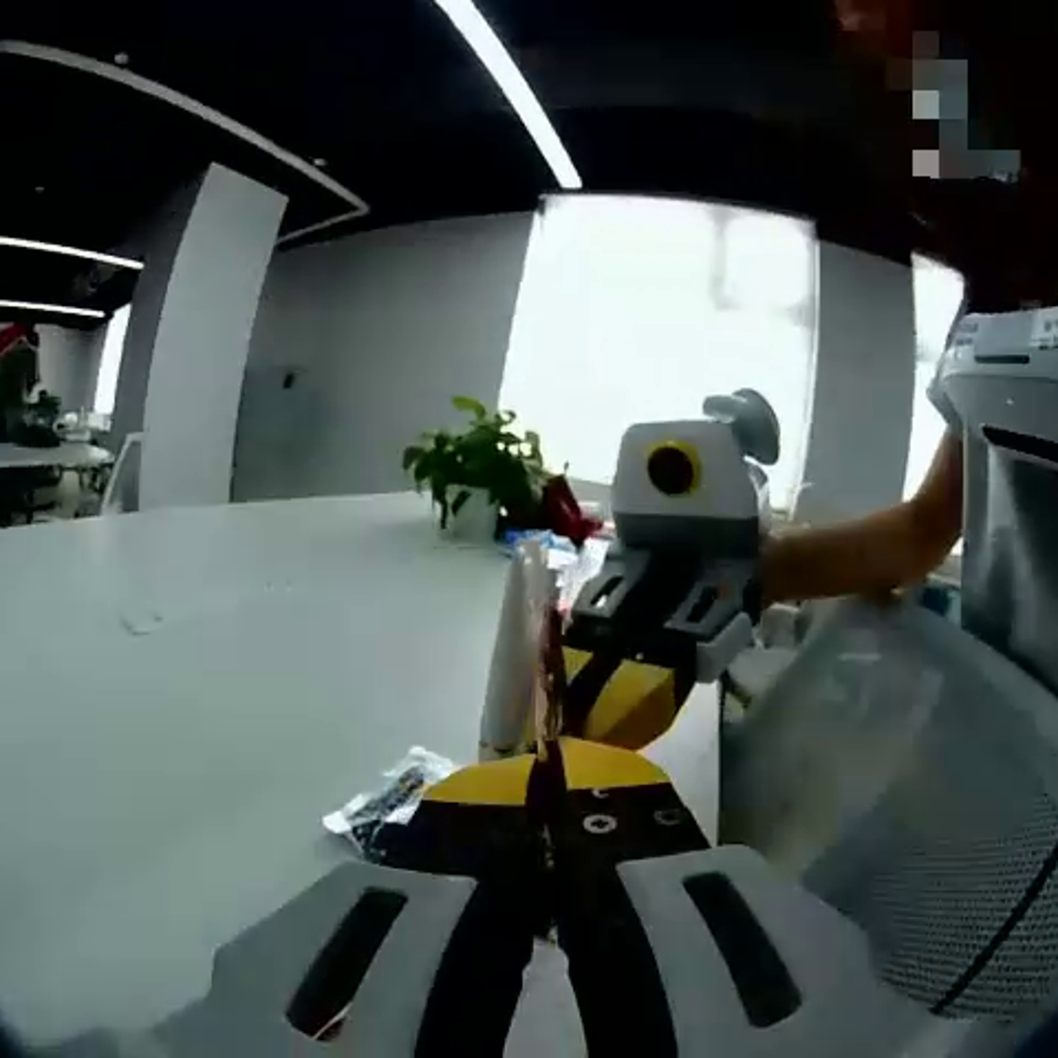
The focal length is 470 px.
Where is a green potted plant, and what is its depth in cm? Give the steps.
Pixel: (483, 463)
Edge pixels: (435, 430), (529, 520)
Span in the image = sqrt((529 - 435)^2 + (520 - 430)^2) = 130 px
Physical span: about 32.4 cm
Distance from the camera = focal length * physical span / span in the image = 470 * 32.4 / 130 = 117.1 cm
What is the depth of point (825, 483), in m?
2.146
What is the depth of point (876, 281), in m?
1.871
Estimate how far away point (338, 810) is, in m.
0.249
